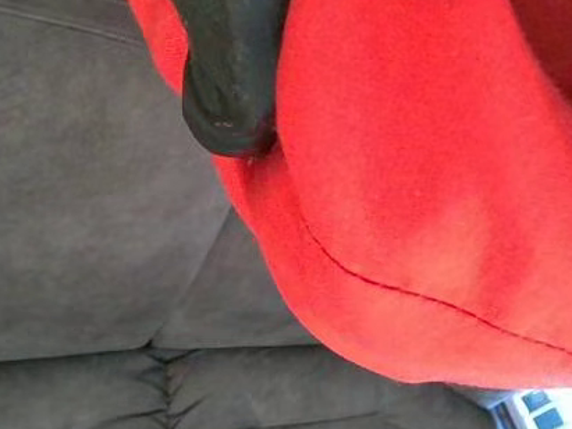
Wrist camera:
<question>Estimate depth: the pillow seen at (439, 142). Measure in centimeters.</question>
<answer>5.7 centimeters, roughly.</answer>
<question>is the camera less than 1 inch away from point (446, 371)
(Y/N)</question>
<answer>N</answer>
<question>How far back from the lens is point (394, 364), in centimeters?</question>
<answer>It's roughly 7.7 centimeters from the lens.</answer>
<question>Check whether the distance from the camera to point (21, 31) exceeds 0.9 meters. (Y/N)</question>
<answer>N</answer>
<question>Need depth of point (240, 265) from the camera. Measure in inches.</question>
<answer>Looks like 27.8 inches.</answer>
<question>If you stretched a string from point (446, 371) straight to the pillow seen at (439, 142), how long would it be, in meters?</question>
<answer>About 0.036 meters, straight-line.</answer>
